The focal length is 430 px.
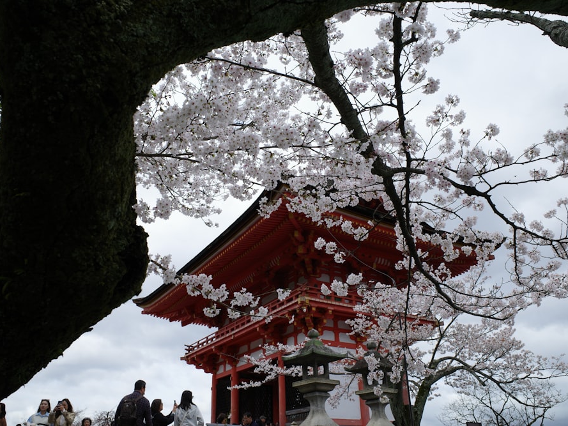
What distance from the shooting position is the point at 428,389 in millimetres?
9274

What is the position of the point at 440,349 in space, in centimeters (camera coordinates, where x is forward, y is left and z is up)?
(1107, -402, -349)

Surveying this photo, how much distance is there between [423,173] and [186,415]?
4826 millimetres

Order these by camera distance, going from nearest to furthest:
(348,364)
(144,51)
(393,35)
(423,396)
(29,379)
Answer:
(144,51) → (29,379) → (393,35) → (423,396) → (348,364)

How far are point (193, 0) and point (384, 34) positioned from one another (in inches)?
128

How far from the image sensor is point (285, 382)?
41.5 ft

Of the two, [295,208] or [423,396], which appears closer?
[295,208]

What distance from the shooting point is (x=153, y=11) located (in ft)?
5.36

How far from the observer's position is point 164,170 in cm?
531

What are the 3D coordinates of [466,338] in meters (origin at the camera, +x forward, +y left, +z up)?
(11.49, -4.84, -3.35)

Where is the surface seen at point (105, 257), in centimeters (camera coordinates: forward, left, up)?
(186, 78, -20)

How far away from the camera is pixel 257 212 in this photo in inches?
427

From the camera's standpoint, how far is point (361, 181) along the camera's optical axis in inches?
271

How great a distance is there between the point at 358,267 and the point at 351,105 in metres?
9.18

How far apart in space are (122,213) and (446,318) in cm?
1034

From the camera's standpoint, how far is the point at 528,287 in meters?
6.58

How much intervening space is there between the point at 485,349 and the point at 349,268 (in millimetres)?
4083

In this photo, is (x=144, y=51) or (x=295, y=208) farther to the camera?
(x=295, y=208)

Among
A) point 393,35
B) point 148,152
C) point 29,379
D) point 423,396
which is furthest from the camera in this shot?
point 423,396

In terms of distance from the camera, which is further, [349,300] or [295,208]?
[349,300]

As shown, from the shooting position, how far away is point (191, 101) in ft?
13.6

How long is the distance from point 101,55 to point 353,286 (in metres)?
11.9

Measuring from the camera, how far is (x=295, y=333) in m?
11.7
